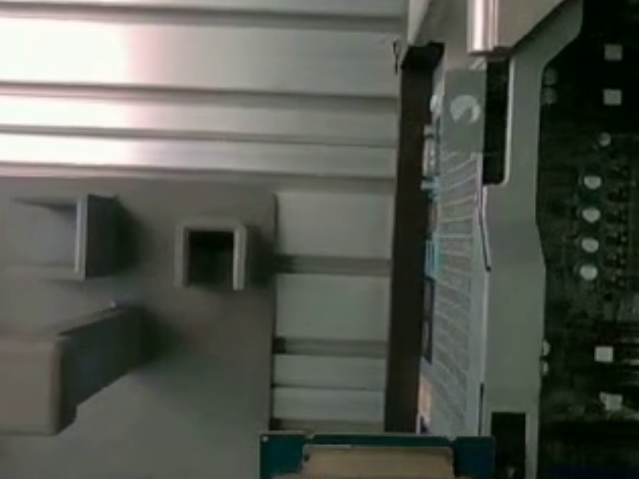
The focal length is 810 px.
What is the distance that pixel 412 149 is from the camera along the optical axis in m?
0.375

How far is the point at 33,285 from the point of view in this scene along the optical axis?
39.0 centimetres

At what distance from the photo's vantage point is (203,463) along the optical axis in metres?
0.390

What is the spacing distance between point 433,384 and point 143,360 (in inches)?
5.66

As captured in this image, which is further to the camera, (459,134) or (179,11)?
(179,11)

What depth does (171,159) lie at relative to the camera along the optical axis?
1.300 feet

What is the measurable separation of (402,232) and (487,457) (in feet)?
0.719

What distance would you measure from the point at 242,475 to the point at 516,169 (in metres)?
0.225

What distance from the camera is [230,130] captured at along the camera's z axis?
396mm

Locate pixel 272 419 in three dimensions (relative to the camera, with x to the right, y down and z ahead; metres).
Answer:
(-0.023, 0.088, 0.398)

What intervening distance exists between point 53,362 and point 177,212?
0.150 meters

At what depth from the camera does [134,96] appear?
1.301ft

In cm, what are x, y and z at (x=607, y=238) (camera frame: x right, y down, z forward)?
(13.3, 0.0, 37.0)

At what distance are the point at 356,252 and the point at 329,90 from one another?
81mm

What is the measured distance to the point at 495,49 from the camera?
0.231 metres

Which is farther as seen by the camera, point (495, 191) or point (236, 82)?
point (236, 82)

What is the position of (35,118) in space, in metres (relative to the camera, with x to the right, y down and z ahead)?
(-0.140, -0.060, 0.398)

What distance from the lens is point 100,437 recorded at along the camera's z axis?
390 mm

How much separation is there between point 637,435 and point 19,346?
10.81 inches

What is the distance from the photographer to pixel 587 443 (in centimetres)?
37.1
